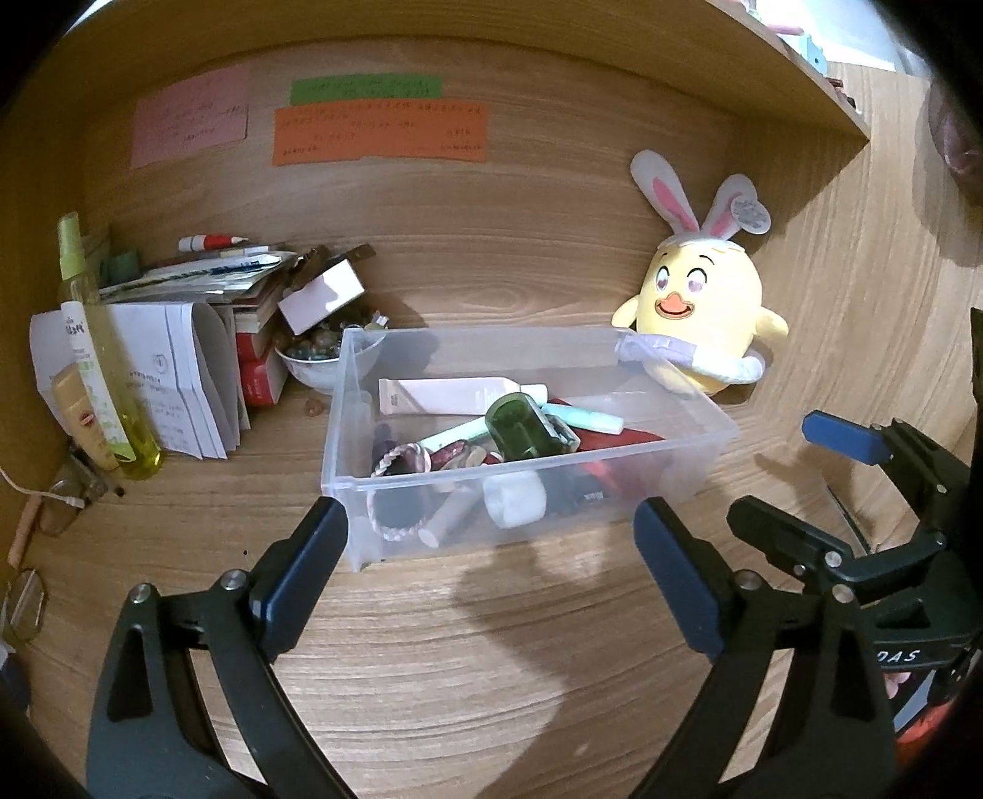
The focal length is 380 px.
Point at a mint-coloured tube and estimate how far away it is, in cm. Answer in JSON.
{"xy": [589, 418], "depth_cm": 29.6}
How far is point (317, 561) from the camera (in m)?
0.09
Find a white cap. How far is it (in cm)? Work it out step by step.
Location: (514, 498)
Opposite edges: (484, 504), (546, 495)
Size in the image = √((546 − 484)² + (504 − 495)²) = 63 px
Actual size ≈ 3.4 cm
Distance from the camera = focal length × actual size ÷ size in the image = 380 × 3.4 ÷ 63 = 20.5 cm
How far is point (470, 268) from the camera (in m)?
0.38
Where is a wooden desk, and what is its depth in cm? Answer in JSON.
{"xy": [468, 663], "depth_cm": 15.7}
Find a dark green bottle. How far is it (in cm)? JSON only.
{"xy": [522, 428], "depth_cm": 25.4}
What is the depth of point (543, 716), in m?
0.13
